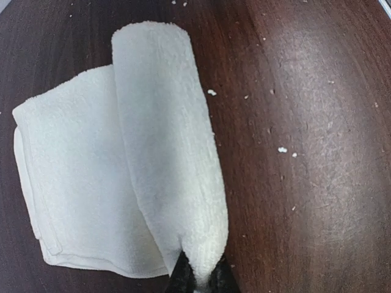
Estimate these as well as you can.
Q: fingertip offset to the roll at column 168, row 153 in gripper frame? left: 14 millimeters / up: 54 millimeters / forward: 8 millimeters
